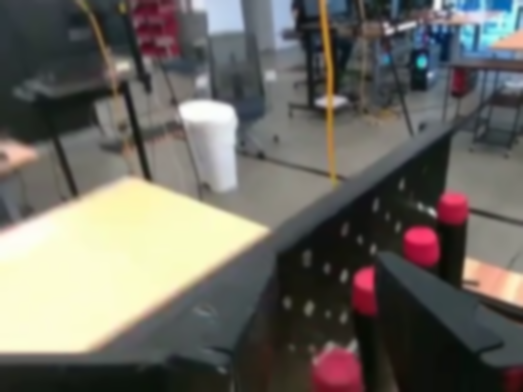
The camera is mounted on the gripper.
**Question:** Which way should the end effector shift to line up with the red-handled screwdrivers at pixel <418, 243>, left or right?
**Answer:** right

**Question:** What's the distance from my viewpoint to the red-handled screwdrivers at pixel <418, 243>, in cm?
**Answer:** 16.4cm

